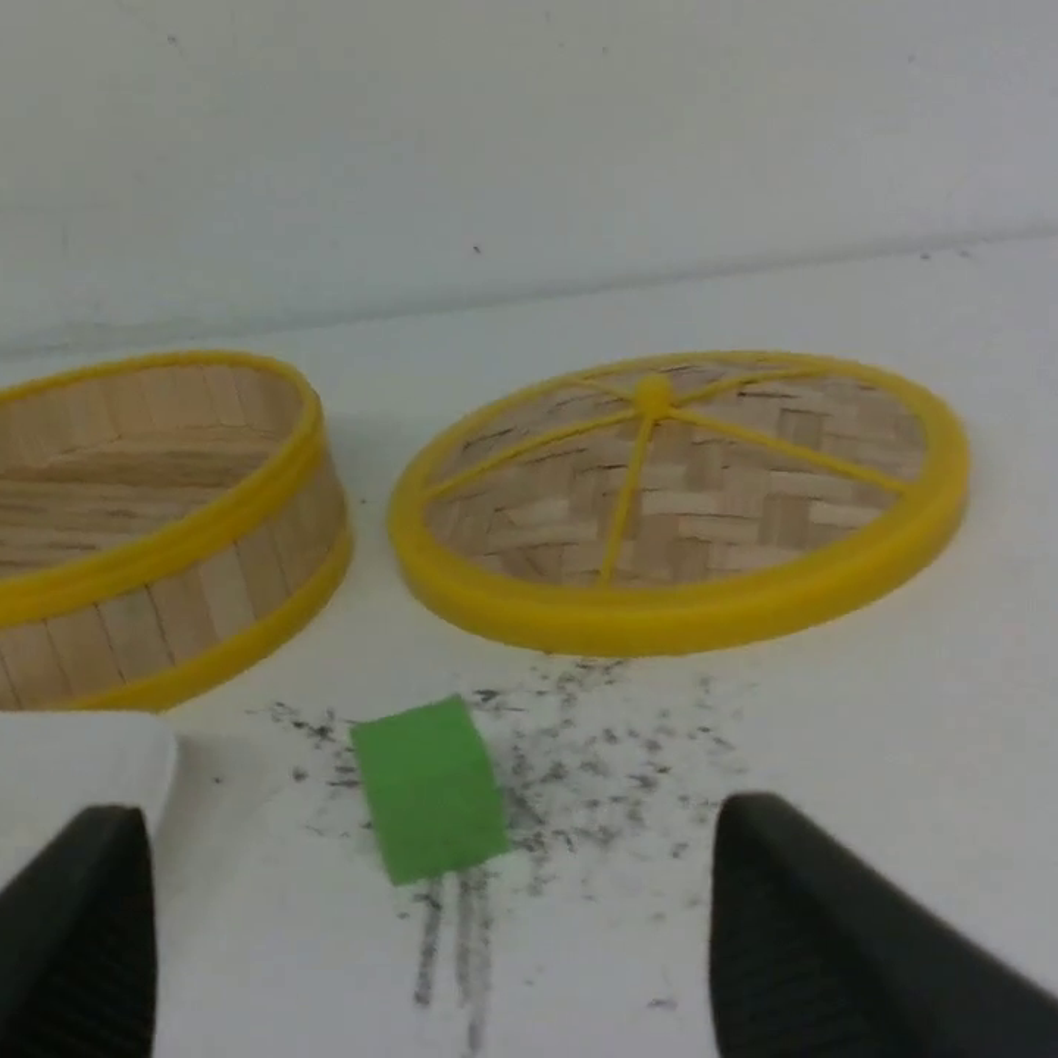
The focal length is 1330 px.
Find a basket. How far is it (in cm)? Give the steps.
Position in the image: (679, 501)
Endpoints: (391, 535), (967, 471)
Span in pixels = √((967 - 391)² + (535 - 471)²) = 580 px
Actual span ≈ 21.1 cm
Depth = focal length · actual span / span in pixels = 1330 · 21.1 / 580 = 48.4 cm
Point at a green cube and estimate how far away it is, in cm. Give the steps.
Position in the image: (438, 817)
Endpoints: (408, 711), (453, 870)
Span in pixels = √((453 - 408)² + (870 - 711)²) = 165 px
Actual span ≈ 4.6 cm
Depth = focal length · actual span / span in pixels = 1330 · 4.6 / 165 = 37.1 cm
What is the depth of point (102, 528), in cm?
56.8
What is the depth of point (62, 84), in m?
0.808
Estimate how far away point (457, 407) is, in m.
0.667
